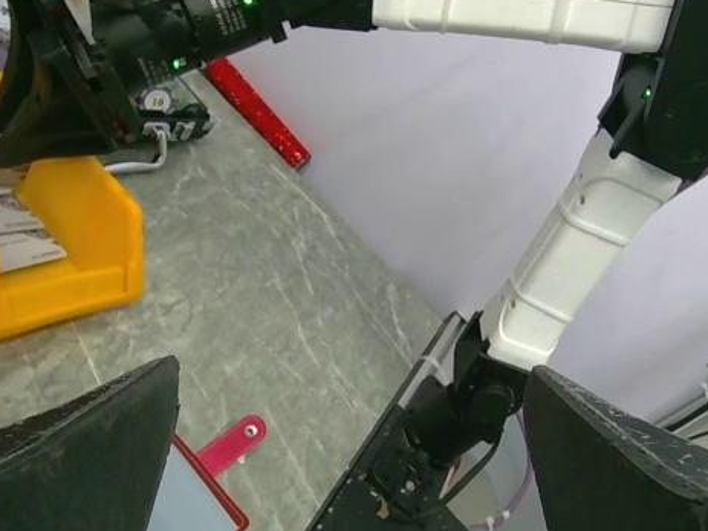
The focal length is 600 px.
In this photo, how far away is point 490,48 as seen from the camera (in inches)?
28.69

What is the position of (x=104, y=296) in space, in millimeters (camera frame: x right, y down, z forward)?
(-173, 22, 419)

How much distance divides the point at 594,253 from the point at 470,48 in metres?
0.39

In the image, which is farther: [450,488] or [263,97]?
[263,97]

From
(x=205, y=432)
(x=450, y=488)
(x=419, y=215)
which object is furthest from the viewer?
(x=419, y=215)

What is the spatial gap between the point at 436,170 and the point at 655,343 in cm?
36.3

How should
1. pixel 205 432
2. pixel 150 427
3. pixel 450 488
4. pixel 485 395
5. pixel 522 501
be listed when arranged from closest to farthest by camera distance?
pixel 150 427 → pixel 205 432 → pixel 485 395 → pixel 450 488 → pixel 522 501

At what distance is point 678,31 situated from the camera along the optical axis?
34.7 cm

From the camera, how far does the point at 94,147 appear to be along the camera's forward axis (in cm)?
42.3

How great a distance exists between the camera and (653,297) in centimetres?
74.2

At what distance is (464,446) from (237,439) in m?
0.23

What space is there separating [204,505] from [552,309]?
295 mm

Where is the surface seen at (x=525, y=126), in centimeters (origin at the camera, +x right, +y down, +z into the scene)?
(21.0, -17.0, 73.8)

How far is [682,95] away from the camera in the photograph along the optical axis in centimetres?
36.2

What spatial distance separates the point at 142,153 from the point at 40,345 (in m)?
0.27

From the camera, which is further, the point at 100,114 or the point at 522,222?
the point at 522,222

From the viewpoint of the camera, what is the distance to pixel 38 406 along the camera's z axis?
14.55 inches

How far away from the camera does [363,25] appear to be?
1.243ft

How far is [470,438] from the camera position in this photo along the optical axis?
540 mm

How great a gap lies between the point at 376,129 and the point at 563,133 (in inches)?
9.44

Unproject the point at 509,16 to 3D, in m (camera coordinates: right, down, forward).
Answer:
(0.095, -0.151, 0.369)

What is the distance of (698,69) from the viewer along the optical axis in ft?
1.16

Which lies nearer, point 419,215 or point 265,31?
point 265,31
